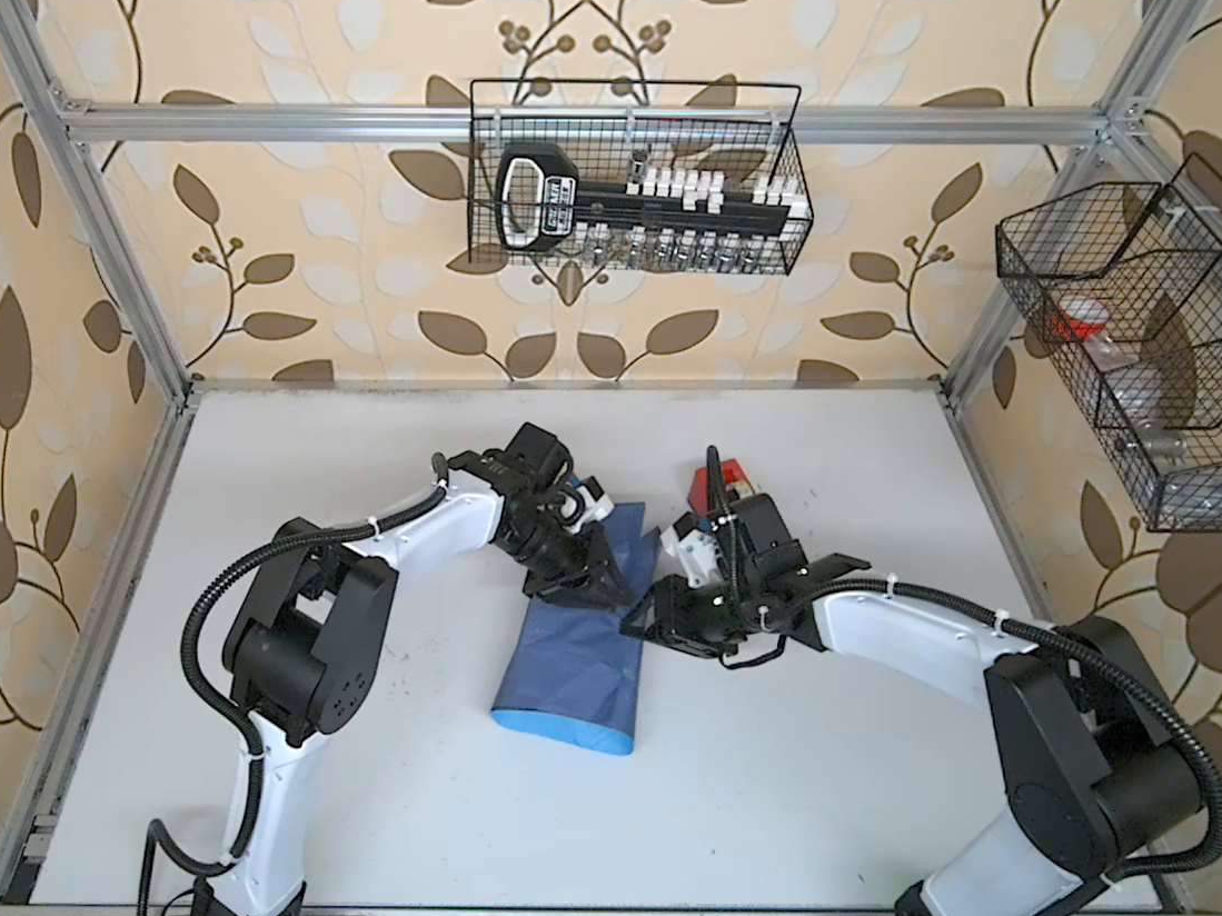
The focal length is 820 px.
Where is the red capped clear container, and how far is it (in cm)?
(1080, 316), 82.1 cm
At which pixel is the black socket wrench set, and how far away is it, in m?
(662, 218), 0.847 m
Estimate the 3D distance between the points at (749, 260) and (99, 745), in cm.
89.5
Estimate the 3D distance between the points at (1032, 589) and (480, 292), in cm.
82.5
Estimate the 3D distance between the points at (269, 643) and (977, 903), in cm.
54.8
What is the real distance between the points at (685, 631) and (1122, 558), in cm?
54.4
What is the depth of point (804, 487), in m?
1.10
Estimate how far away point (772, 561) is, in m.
0.74
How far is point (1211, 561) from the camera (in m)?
0.78
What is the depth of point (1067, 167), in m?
0.97
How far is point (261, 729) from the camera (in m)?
0.58
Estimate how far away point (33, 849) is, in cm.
84.0
